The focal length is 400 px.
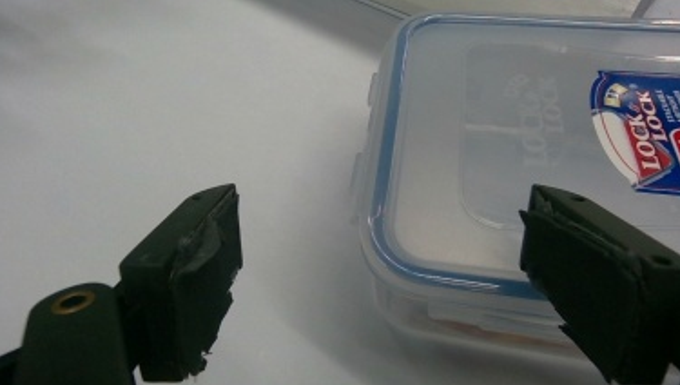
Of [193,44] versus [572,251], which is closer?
[572,251]

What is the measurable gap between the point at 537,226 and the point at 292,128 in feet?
0.567

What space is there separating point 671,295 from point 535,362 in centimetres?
11.6

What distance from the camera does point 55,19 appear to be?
0.312 m

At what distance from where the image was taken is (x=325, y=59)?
0.884 ft

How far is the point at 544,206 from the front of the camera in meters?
0.088

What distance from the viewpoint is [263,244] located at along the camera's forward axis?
198 millimetres

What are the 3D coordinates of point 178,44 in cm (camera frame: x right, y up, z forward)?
(-11.7, 10.8, 28.6)

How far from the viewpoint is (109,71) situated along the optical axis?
27.4 cm

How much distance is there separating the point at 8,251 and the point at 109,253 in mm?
53

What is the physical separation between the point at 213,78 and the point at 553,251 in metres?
0.241

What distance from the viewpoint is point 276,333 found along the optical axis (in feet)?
0.573

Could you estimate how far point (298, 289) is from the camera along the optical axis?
185mm

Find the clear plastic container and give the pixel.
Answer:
[543,177]

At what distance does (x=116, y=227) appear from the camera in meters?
0.207

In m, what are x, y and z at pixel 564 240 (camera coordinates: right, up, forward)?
(0.046, -0.010, 0.080)

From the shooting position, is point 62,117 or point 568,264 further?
point 62,117

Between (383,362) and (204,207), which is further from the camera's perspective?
(383,362)
